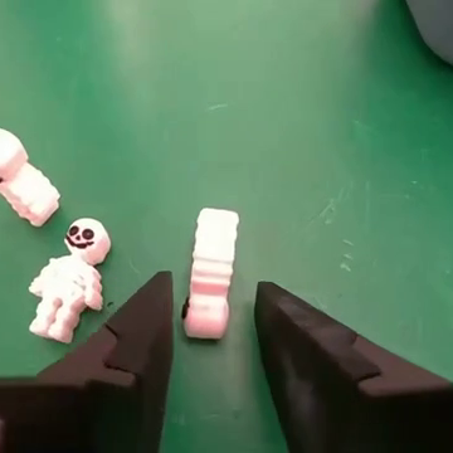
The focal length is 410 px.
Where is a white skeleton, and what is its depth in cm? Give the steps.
Pixel: (210, 274)
Endpoints: (203, 338), (217, 209)
Apparent size = √((217 - 203)² + (338 - 209)²) = 130 px
Physical size ≈ 3.8 cm
Depth = focal length × physical size / apparent size = 410 × 3.8 / 130 = 12.0 cm
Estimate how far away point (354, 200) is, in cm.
13.3
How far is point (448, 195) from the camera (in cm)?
13.2
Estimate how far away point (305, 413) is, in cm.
7.5
